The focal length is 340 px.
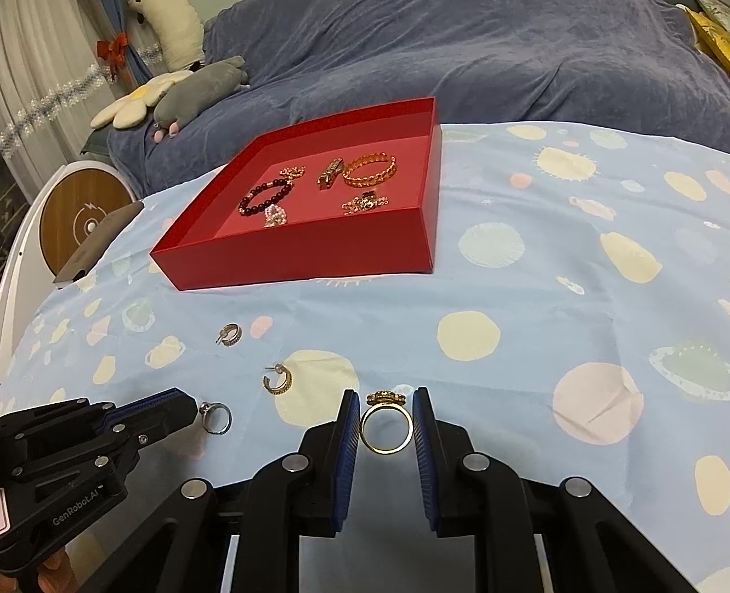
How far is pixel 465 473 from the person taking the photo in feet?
0.228

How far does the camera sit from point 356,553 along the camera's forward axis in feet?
0.375

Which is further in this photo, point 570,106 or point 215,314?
point 570,106

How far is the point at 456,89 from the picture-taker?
671 mm

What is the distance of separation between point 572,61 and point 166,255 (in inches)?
37.32

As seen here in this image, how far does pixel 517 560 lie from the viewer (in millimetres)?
42

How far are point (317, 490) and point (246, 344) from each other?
0.163 m

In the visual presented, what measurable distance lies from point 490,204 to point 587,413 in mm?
178

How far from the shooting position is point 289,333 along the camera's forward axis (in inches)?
8.35

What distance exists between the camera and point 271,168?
16.63 inches

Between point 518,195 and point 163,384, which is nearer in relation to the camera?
point 163,384

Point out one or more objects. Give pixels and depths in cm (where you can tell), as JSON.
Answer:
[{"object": "silver ring", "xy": [215, 416]}, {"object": "red tray", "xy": [296, 261], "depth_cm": 22.9}, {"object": "gold ring", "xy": [385, 429]}]

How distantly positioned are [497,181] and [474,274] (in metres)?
0.116

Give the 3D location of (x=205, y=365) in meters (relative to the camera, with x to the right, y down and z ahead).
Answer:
(-0.111, 0.046, 0.214)

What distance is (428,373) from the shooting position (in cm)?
16.8

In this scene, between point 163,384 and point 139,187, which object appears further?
point 139,187

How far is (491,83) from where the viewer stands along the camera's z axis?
2.091 feet

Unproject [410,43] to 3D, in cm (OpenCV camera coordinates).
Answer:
(13.5, -83.8, 87.9)
